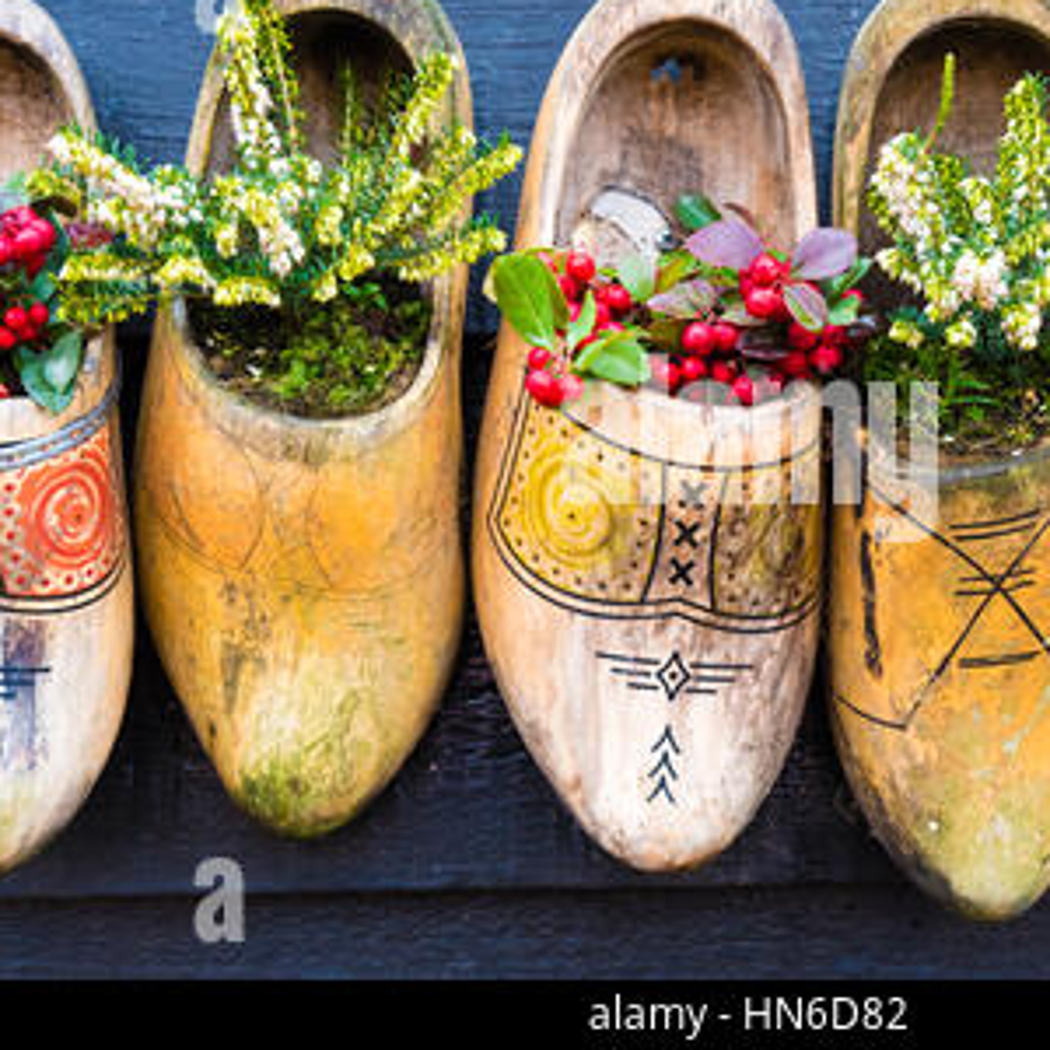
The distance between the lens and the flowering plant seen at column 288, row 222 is 684 mm.
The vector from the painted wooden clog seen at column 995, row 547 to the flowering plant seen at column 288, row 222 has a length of 230 mm.
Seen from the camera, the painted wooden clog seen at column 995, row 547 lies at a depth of 705 mm.
